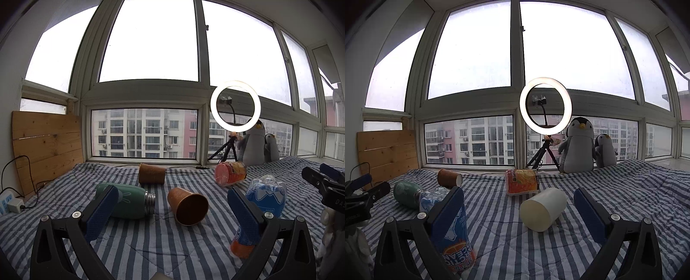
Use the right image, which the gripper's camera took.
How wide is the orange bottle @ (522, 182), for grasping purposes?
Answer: 101 mm.
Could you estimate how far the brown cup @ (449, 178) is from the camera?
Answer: 434 mm.
